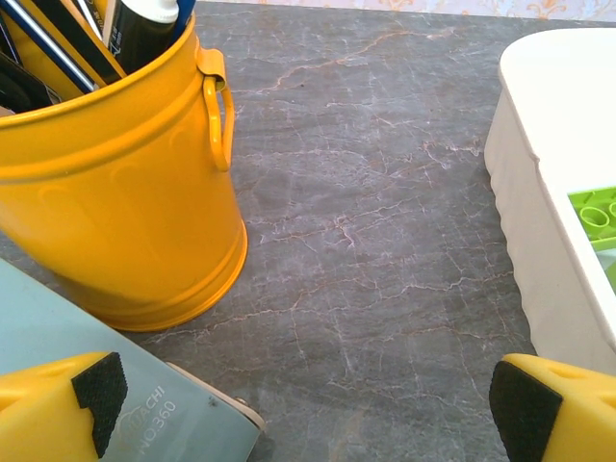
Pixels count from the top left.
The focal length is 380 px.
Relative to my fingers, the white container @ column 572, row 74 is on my right.
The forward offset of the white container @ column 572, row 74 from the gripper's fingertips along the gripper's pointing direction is 16.5 centimeters.
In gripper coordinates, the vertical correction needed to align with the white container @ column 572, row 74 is 6.0 centimeters up.
